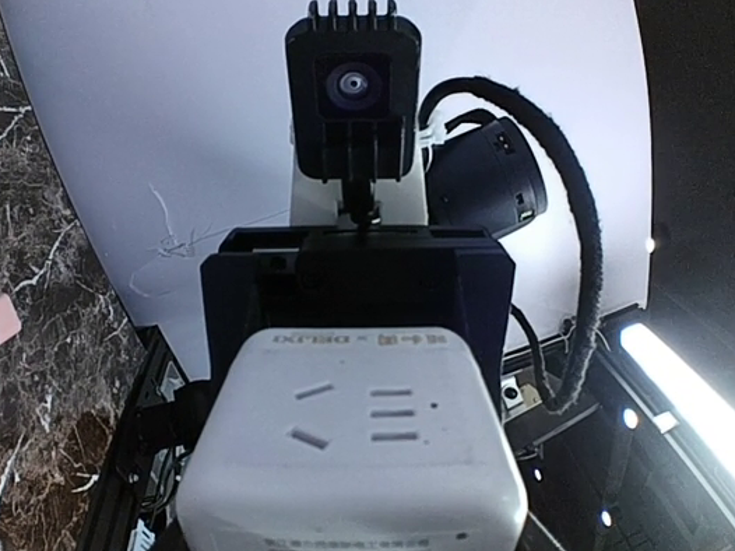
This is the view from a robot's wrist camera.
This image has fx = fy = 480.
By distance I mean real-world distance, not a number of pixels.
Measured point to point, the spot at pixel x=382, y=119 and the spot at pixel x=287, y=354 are 7.8 cm apart.
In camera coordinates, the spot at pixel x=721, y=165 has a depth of 214.1 cm.
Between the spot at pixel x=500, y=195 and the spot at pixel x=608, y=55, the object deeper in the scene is the spot at pixel x=608, y=55.
